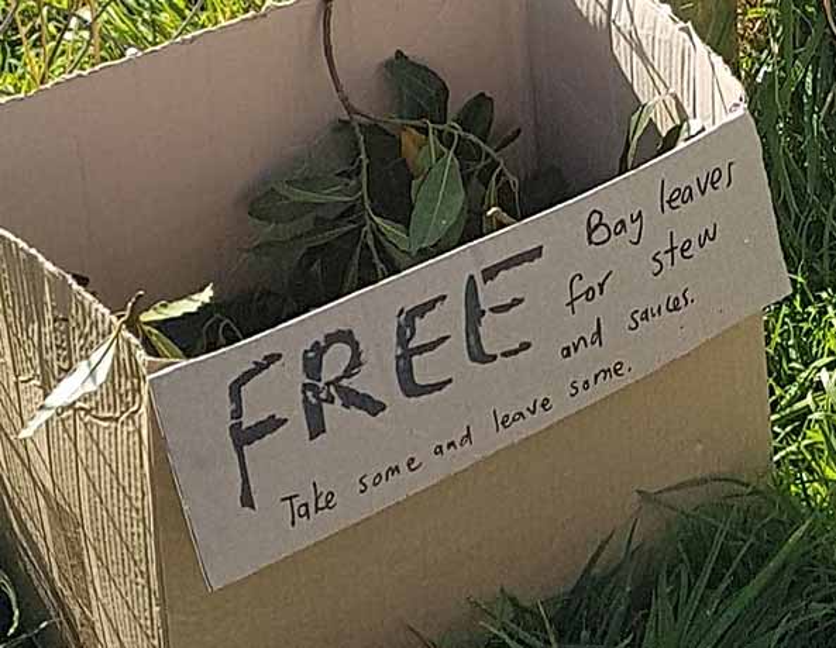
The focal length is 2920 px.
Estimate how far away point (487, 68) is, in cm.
241.7
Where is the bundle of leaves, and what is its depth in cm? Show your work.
Position in the image: (394, 192)
Edge pixels: (269, 259), (518, 130)
Apparent size = sqrt((518 - 269)^2 + (259 - 130)^2) = 280 px
Actual size ≈ 22.1 cm
Depth = focal length * actual size / apparent size = 2920 * 22.1 / 280 = 230.5 cm
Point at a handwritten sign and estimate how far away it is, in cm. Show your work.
Position in the image: (467, 355)
Edge pixels: (185, 496), (766, 203)
Apparent size = sqrt((766 - 185)^2 + (496 - 203)^2) = 651 px
Actual size ≈ 44.5 cm
Depth = focal length * actual size / apparent size = 2920 * 44.5 / 651 = 199.6 cm
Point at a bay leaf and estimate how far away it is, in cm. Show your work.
Position in the image: (437, 203)
Edge pixels: (418, 251), (453, 151)
Apparent size = sqrt((453 - 418)^2 + (251 - 151)^2) = 106 px
Actual size ≈ 8.0 cm
Depth = focal length * actual size / apparent size = 2920 * 8.0 / 106 = 220.4 cm
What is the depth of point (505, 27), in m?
2.403
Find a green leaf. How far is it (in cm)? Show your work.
Position in the image: (302, 240)
Edge pixels: (250, 251), (360, 224)
Apparent size = sqrt((360 - 250)^2 + (251 - 224)^2) = 113 px
Actual size ≈ 8.9 cm
Depth = focal length * actual size / apparent size = 2920 * 8.9 / 113 = 230.0 cm
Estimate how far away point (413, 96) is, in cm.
235.2
